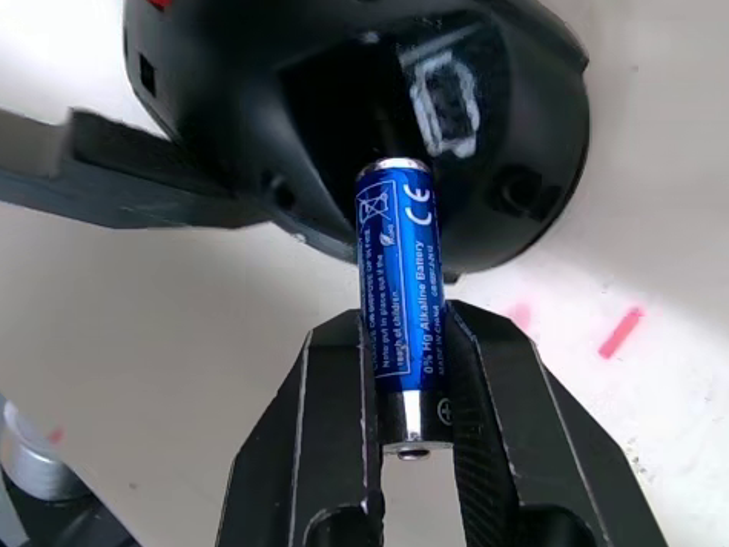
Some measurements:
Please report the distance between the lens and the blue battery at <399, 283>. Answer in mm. It's about 94 millimeters away.
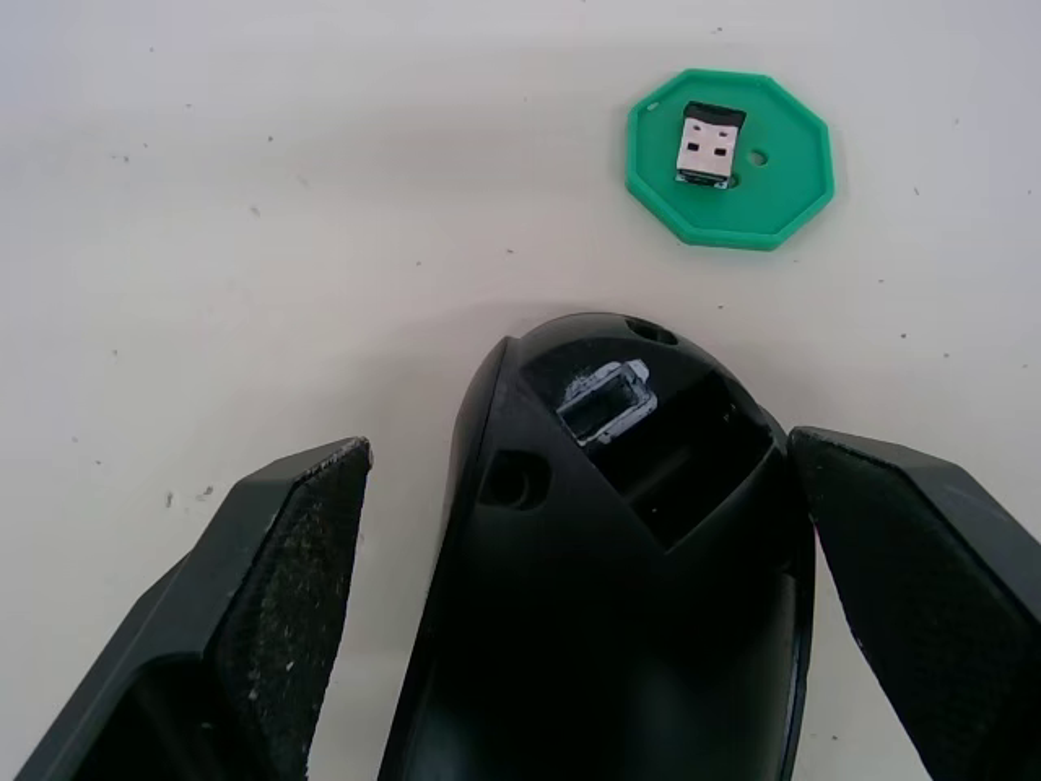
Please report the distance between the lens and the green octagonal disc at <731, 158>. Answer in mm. It's about 136 millimeters away.
